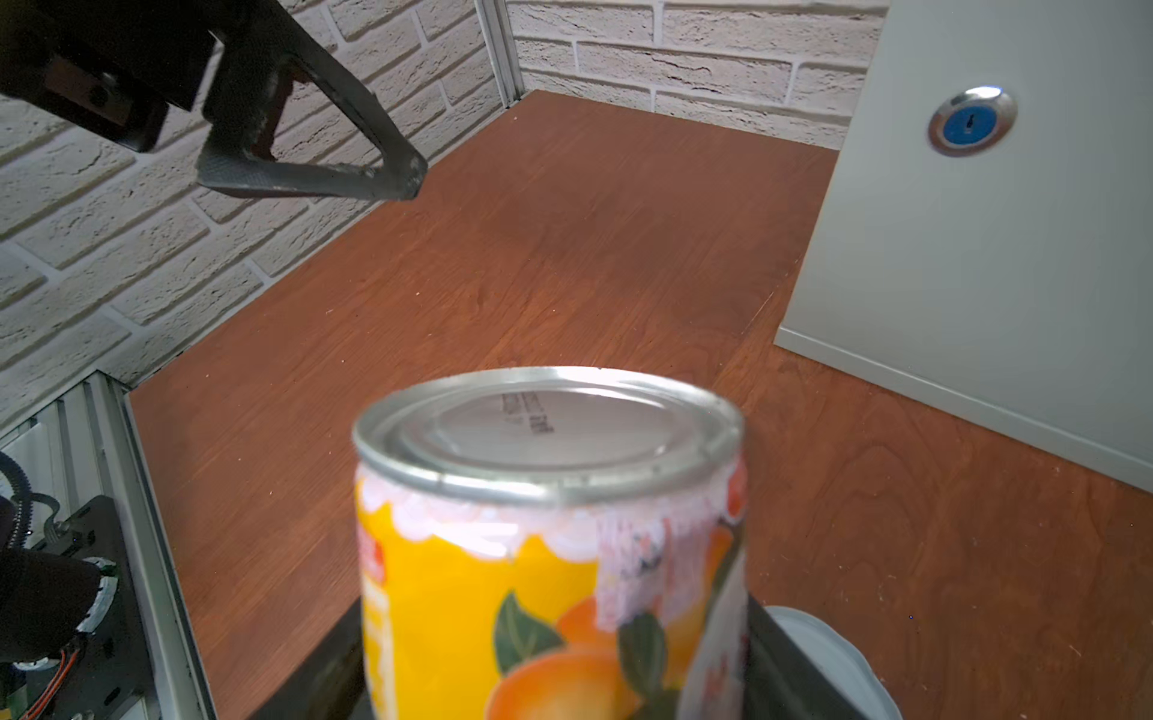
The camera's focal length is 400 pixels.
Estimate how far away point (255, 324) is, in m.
0.493
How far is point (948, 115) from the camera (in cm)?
17.2
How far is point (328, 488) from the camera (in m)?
0.342
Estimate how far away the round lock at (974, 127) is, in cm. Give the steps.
Real size ~ 2.5 cm
Opposite edges: (958, 94), (985, 147)
Size in pixels = sqrt((985 - 958)**2 + (147 - 94)**2) = 59 px
Distance = focal length * real size / size in pixels = 400 * 2.5 / 59 = 16.9 cm
